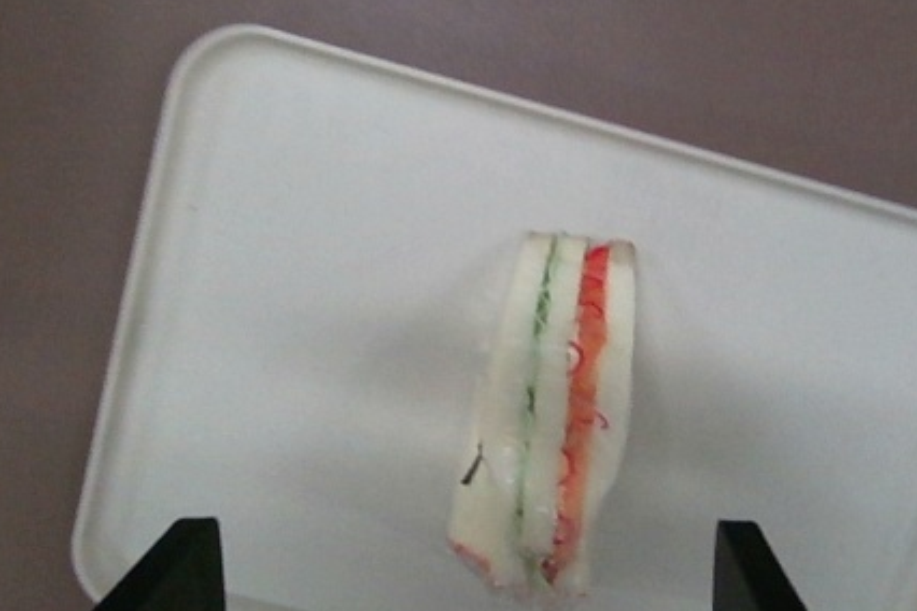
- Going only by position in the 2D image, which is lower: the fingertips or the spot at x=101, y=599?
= the spot at x=101, y=599
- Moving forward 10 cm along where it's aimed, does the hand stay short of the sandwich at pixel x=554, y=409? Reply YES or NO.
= YES
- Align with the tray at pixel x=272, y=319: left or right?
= left
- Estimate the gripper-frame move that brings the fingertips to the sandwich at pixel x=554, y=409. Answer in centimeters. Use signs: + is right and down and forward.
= (1.9, 3.0, 15.7)
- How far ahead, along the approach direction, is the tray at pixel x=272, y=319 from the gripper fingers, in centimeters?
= 19.8
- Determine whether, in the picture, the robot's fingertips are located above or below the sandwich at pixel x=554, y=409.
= below
